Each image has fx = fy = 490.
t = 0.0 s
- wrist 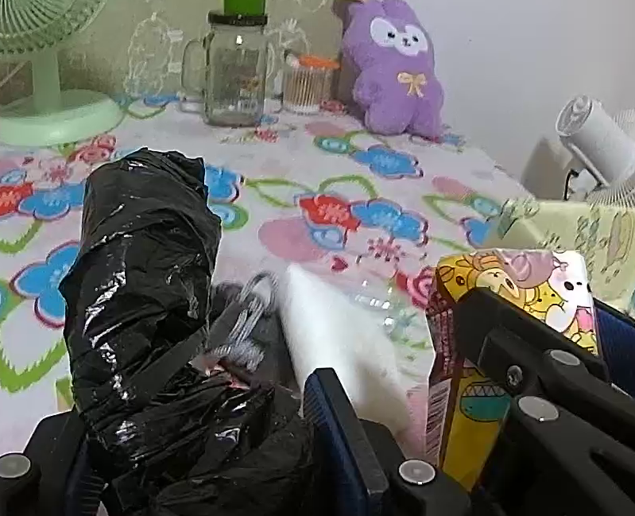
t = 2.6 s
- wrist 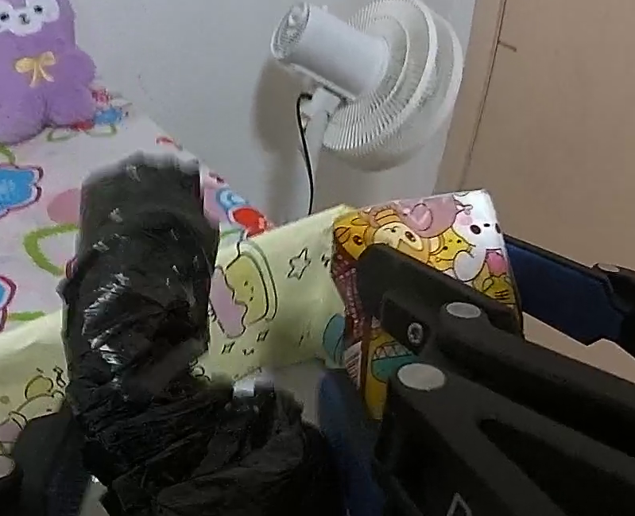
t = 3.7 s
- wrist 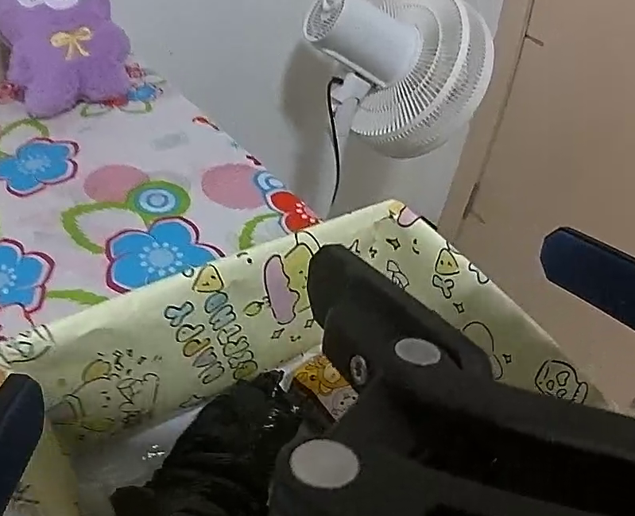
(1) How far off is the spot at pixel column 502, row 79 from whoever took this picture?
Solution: 108.5 centimeters.
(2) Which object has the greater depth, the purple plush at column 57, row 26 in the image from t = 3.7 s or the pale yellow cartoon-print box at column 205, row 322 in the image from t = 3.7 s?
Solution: The purple plush.
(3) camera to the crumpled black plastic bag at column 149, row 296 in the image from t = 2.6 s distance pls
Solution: 8.7 centimeters.
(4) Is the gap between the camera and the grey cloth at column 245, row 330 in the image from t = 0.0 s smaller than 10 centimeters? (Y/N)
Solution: N.
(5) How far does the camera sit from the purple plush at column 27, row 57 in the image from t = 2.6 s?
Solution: 40.3 centimeters.
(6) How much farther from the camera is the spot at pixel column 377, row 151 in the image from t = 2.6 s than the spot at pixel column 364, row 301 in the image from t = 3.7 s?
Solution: 59.3 centimeters.
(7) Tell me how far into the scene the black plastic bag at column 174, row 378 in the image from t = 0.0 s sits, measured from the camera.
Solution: 8.7 centimeters.
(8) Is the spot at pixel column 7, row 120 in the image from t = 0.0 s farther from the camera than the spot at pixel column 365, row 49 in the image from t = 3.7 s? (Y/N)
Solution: N.
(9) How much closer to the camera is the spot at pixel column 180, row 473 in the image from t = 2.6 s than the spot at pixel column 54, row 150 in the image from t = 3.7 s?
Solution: 31.2 centimeters.
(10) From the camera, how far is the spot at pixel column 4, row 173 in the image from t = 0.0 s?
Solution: 41.4 centimeters.
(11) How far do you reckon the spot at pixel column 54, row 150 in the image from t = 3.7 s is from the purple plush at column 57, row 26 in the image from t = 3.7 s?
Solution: 14.0 centimeters.
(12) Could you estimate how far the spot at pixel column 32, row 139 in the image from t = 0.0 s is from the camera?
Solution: 47.4 centimeters.
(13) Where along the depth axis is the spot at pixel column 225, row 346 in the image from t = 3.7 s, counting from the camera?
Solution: 20.4 centimeters.
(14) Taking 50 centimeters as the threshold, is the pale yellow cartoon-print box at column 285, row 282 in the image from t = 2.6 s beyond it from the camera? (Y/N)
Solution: N.
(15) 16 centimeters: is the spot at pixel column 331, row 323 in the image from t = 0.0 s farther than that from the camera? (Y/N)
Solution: Y.
